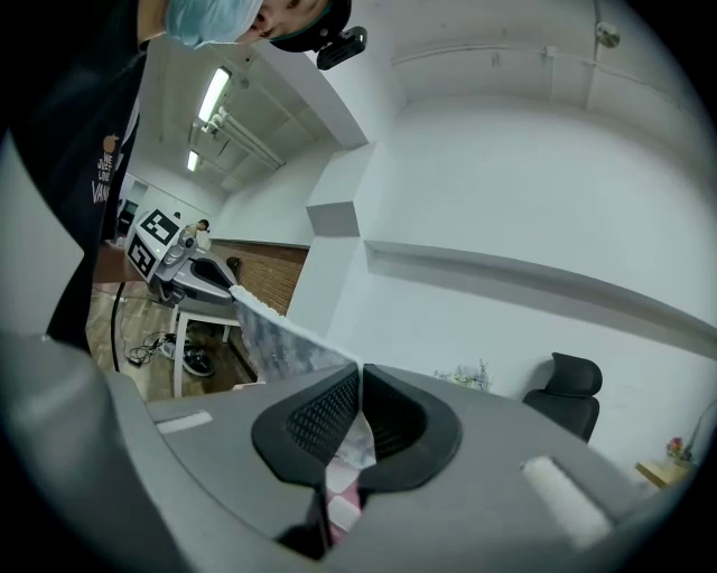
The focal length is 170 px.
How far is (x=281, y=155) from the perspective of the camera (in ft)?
7.57

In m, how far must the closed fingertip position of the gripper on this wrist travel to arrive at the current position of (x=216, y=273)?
0.30

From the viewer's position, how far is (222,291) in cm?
22.9

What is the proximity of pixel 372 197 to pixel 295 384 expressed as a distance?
1.04 m

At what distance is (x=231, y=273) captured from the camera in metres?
0.26

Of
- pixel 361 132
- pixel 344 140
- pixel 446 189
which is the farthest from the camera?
pixel 344 140

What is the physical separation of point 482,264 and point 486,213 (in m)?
0.24

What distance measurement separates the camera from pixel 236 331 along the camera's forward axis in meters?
1.89

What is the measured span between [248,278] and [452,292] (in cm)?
231.3

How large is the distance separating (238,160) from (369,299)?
393.0 centimetres

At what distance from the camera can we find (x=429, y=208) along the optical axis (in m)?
0.78

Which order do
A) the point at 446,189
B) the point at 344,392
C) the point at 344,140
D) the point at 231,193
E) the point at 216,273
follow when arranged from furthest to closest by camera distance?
1. the point at 231,193
2. the point at 344,140
3. the point at 446,189
4. the point at 216,273
5. the point at 344,392

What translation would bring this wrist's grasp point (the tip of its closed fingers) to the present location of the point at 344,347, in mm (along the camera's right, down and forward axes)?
(-93, 348, 898)

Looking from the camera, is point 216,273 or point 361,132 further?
point 361,132

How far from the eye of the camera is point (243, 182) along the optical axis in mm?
3221

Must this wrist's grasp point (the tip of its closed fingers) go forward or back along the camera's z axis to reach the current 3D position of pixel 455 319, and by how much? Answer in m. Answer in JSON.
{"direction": "forward", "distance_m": 0.642}

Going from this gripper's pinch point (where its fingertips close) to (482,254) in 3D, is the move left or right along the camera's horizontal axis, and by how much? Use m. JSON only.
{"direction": "right", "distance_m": 0.529}

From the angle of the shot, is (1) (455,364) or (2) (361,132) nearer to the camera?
(1) (455,364)

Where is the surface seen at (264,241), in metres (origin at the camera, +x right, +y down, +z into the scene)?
(-1.072, -0.470, 1.713)

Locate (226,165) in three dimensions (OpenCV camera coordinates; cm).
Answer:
(-294.3, -260.3, 266.5)

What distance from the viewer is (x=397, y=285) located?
3.110ft

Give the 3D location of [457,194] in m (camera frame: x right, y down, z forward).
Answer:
(0.490, -0.450, 0.725)

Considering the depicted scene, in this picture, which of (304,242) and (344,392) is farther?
(304,242)

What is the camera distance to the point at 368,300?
3.337 feet

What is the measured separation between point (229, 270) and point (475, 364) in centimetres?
94.8

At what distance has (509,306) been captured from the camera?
0.63 m

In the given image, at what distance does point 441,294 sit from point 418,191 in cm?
57.6
